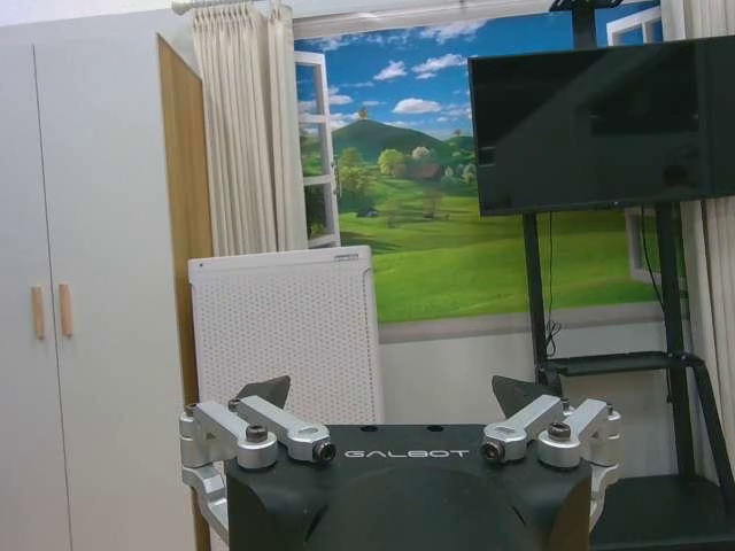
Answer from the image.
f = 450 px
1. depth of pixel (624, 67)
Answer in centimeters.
155.9 centimeters
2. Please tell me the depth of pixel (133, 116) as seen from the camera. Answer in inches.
55.1 inches
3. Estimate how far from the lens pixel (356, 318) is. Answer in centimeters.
134.4 centimeters
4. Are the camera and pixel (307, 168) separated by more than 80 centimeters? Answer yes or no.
yes
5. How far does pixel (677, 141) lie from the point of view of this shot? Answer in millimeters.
1563 millimeters
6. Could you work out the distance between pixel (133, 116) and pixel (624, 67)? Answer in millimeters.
1649 millimeters
